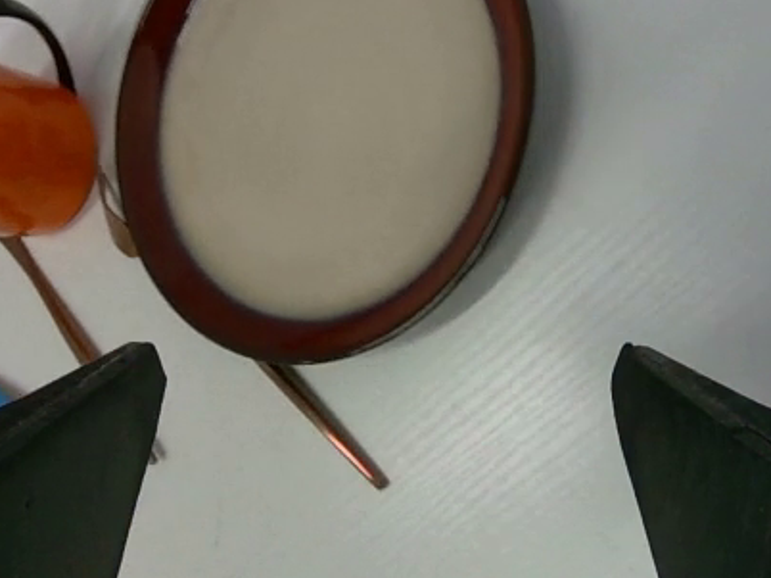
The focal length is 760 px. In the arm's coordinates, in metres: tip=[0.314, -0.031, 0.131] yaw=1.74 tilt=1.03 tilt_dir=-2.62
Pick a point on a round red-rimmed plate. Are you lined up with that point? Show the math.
Round red-rimmed plate: pixel (328, 104)
Spot straight below the gripper: (574, 338)
Error right in the picture ≈ -0.101 m
Error up in the picture ≈ 0.096 m
Picture right, in the arm's axes = (cos(yaw), sin(yaw)) = (cos(1.74), sin(1.74)) = (-0.168, 0.986)
Picture up, in the arm's axes = (-sin(yaw), cos(yaw)) = (-0.986, -0.168)
Move = error right × picture right + error up × picture up = -0.101 × (-0.168, 0.986) + 0.096 × (-0.986, -0.168) = (-0.078, -0.116) m
Target = tip + move = (0.314, -0.031) + (-0.078, -0.116) = (0.236, -0.147) m
Length of the move = √((-0.078)² + (-0.116)²) = 0.140 m
Lined up (within 0.02 m)? 0.140 ≥ 0.02, so no
